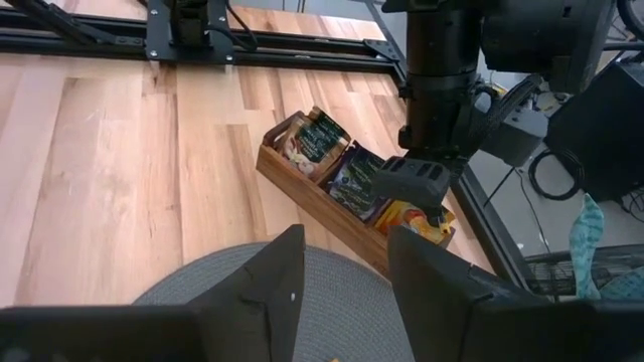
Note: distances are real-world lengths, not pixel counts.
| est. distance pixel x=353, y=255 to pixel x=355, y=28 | 515 millimeters |
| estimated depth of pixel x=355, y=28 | 694 millimeters |
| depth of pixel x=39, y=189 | 341 millimeters |
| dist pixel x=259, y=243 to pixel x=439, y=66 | 256 millimeters |
